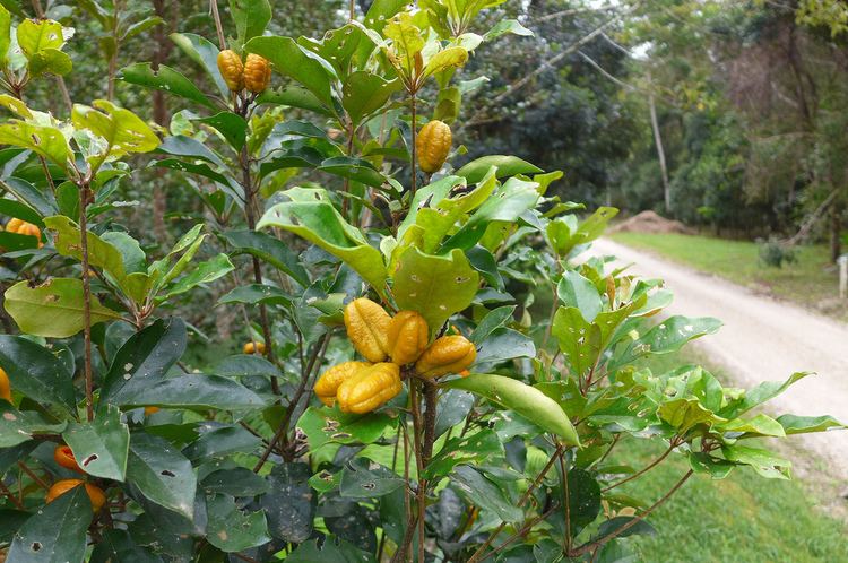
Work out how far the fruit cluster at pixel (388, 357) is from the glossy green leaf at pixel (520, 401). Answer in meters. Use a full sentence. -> distance from the fruit cluster at pixel (388, 357) to the glossy green leaf at pixel (520, 401) is roughly 0.081 m
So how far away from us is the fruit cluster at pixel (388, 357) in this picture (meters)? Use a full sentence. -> The depth of the fruit cluster at pixel (388, 357) is 0.454 m.
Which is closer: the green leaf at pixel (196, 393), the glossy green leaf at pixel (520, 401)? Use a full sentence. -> In the comparison between the green leaf at pixel (196, 393) and the glossy green leaf at pixel (520, 401), the closer to the camera is the glossy green leaf.
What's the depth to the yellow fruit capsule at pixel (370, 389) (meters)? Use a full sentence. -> Along the camera's viewing axis, the yellow fruit capsule at pixel (370, 389) is 0.432 m out.
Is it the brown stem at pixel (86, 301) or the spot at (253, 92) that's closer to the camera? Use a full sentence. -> Between the brown stem at pixel (86, 301) and the spot at (253, 92), the one closer to the camera is the brown stem at pixel (86, 301).
